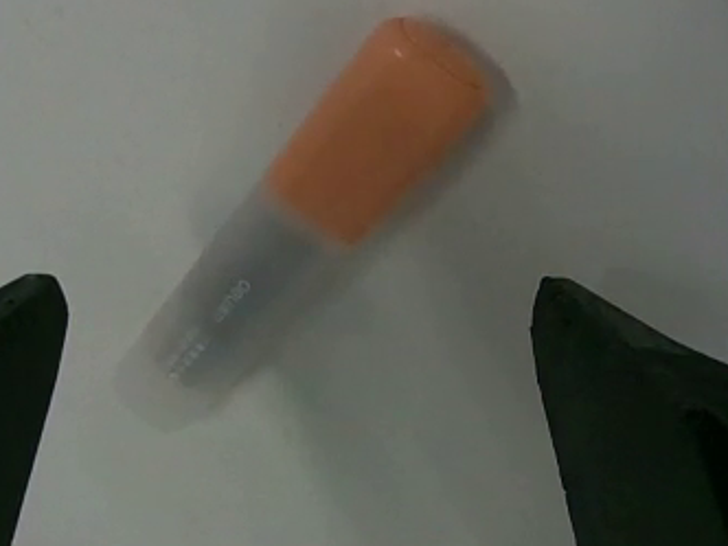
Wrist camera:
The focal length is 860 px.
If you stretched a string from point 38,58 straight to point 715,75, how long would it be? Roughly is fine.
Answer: The vector from point 38,58 to point 715,75 has a length of 14 cm.
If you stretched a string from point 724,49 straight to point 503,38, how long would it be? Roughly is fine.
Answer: The vector from point 724,49 to point 503,38 has a length of 4 cm.
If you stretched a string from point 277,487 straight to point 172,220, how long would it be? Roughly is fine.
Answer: The vector from point 277,487 to point 172,220 has a length of 8 cm.
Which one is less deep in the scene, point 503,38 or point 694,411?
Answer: Between point 503,38 and point 694,411, the one that comes first in depth is point 694,411.
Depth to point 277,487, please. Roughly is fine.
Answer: The z-distance from the camera to point 277,487 is 22 cm.
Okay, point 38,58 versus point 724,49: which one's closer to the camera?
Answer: In the depth comparison of point 38,58 and point 724,49, the closer one is point 724,49.
